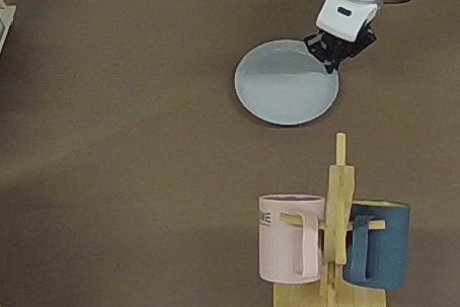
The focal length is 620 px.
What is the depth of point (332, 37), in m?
1.032
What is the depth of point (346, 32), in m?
0.920
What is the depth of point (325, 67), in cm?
111.2
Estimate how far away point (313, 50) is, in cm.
103.8
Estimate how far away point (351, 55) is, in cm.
109.5
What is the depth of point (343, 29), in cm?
91.9
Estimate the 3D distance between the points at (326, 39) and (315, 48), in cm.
2.5
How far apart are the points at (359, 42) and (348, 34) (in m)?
0.167
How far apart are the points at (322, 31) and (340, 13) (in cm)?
11.2
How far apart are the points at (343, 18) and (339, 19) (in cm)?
0.6
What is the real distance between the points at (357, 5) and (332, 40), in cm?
11.8
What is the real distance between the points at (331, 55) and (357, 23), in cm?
15.4
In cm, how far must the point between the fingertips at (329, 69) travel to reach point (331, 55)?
6.8
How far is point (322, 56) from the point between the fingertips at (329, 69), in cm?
7.2
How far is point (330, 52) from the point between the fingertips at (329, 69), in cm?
7.3
